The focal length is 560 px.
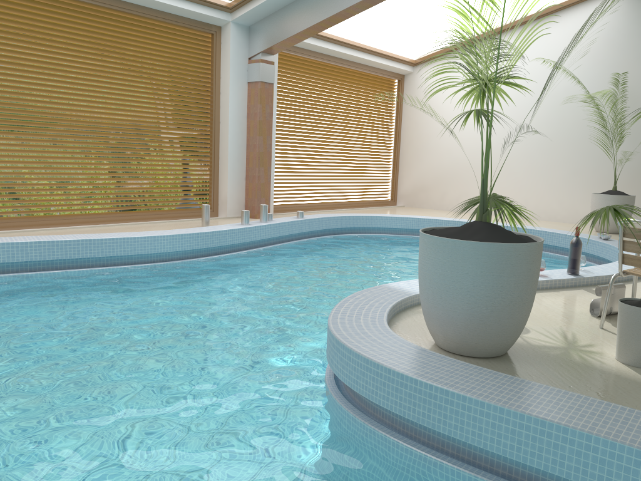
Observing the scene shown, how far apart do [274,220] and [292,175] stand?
2.55 metres

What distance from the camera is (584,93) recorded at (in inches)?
405

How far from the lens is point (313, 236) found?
29.9 ft

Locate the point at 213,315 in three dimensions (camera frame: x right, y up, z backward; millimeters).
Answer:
(-856, -600, -4453)

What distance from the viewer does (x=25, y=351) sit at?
350 centimetres

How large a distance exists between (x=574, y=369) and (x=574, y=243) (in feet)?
7.85

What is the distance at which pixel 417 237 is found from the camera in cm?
972

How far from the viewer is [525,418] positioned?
7.06 ft

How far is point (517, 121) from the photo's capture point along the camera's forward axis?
11152 mm

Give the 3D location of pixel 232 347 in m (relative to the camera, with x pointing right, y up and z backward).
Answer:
(-0.59, -0.72, -3.73)

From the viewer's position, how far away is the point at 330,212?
35.8 feet

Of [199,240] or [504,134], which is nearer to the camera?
[199,240]

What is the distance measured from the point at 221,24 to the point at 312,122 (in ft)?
9.53

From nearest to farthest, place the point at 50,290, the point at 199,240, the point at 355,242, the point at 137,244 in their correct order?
the point at 50,290 < the point at 137,244 < the point at 199,240 < the point at 355,242

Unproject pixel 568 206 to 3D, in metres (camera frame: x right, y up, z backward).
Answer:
(4.75, 0.65, -10.65)

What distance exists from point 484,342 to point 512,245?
1.74 ft

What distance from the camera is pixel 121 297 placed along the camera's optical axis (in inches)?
192

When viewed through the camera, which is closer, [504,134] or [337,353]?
[337,353]

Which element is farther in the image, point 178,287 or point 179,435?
point 178,287

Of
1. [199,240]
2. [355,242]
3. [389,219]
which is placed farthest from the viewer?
[389,219]

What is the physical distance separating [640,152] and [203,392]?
9.53 m

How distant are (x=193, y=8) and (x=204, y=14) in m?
0.22

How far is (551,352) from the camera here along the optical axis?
122 inches
